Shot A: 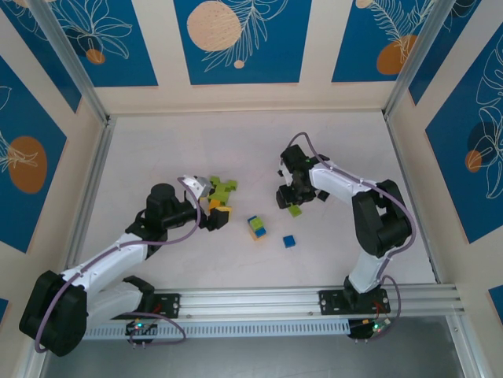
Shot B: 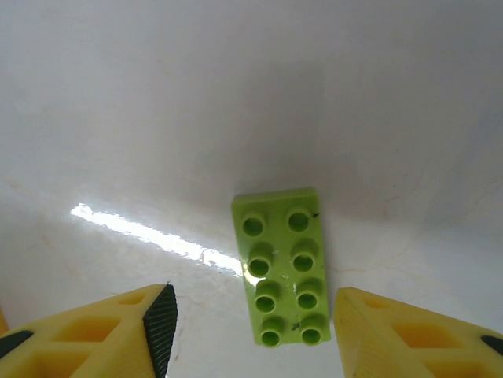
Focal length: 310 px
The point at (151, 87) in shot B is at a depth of 11 cm.
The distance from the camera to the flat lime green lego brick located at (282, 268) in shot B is 12 cm.
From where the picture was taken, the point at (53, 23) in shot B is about 11 cm away.
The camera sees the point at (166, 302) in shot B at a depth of 9 cm.
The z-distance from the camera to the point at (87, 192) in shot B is 13 cm.
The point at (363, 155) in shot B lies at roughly 11 cm from the camera.
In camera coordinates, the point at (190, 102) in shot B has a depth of 11 cm.
